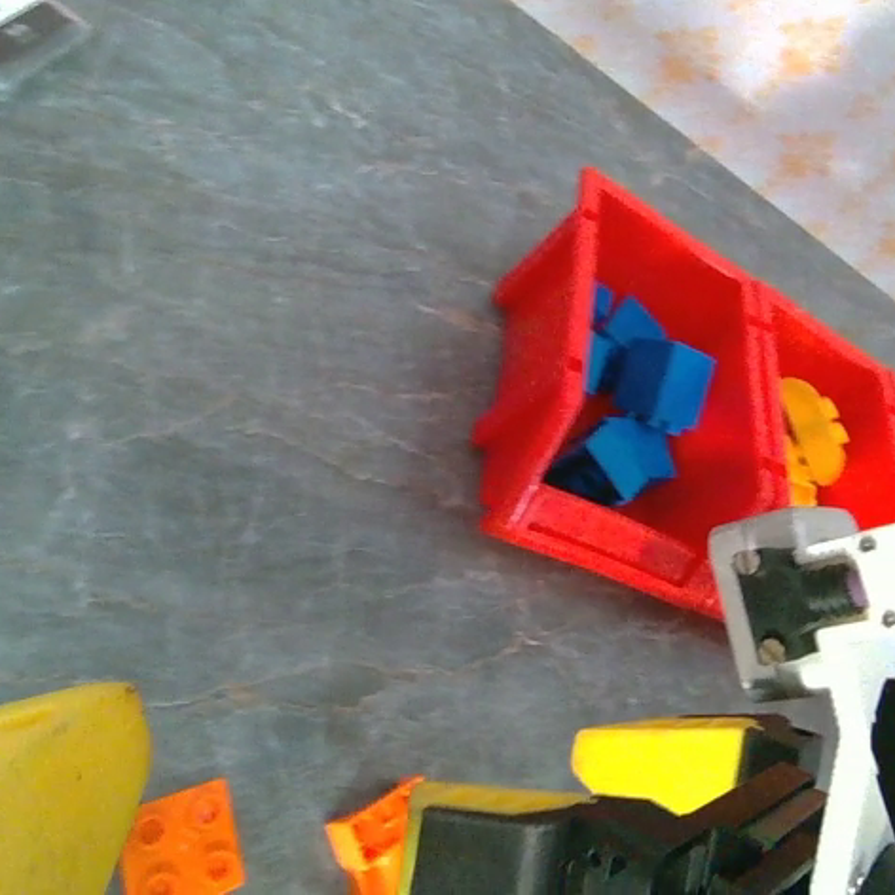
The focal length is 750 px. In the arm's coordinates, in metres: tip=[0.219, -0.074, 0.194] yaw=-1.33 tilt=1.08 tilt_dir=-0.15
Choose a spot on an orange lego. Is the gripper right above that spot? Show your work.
Orange lego: at (184, 848)
Where the gripper would land: (169, 792)
Error right in the picture ≈ 0.007 m
Error up in the picture ≈ -0.015 m
Picture right, in the arm's axes = (cos(yaw), sin(yaw)) = (cos(-1.33), sin(-1.33)) = (0.238, -0.971)
Picture up, in the arm's axes = (-sin(yaw), cos(yaw)) = (0.971, 0.238)
Move = error right · picture right + error up · picture up = 0.007 · (0.238, -0.971) + (-0.015) · (0.971, 0.238) = (-0.013, -0.010) m
New position = tip + move = (0.219, -0.074) + (-0.013, -0.010) = (0.206, -0.084) m
Distance to move = √((-0.013)² + (-0.010)²) = 0.016 m
Lined up (within 0.02 m)? 0.016 < 0.02, so yes
